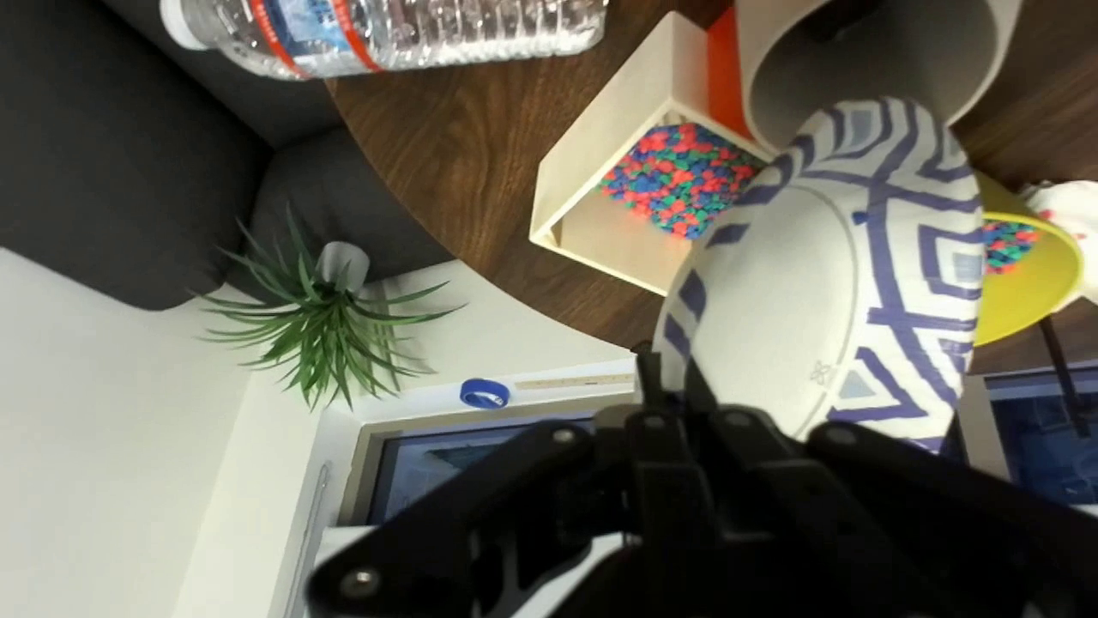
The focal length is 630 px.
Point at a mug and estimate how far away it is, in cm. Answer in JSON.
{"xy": [901, 63], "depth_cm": 23.9}
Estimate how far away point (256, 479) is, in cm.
119.2
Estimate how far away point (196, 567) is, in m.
1.17
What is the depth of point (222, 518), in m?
1.19
